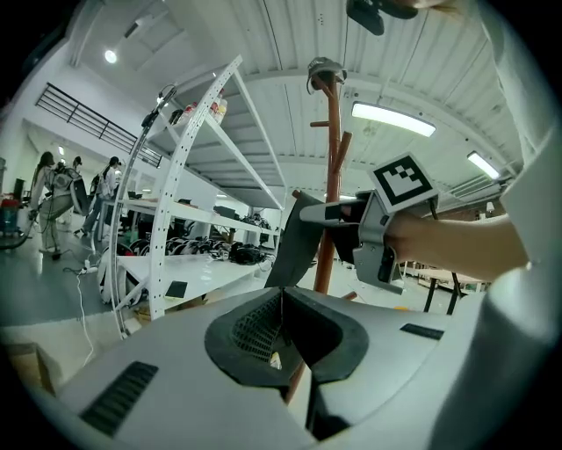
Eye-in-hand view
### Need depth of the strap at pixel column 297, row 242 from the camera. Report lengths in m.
0.237

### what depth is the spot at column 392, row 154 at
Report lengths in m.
2.054

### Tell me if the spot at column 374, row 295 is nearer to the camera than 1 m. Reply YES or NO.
NO.

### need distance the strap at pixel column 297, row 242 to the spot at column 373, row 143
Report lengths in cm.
290.8

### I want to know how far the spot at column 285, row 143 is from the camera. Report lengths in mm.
2570

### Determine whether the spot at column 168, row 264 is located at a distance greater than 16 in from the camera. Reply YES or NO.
YES.

